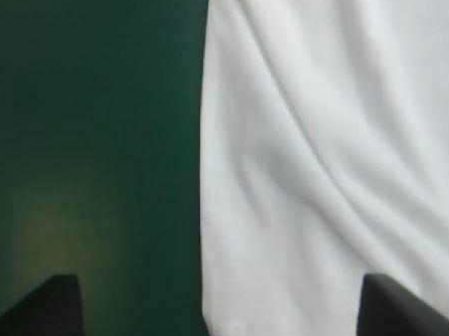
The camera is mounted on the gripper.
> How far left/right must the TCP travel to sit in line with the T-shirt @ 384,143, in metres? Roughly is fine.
right by 0.09 m
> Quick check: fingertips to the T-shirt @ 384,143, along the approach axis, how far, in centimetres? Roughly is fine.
15 cm
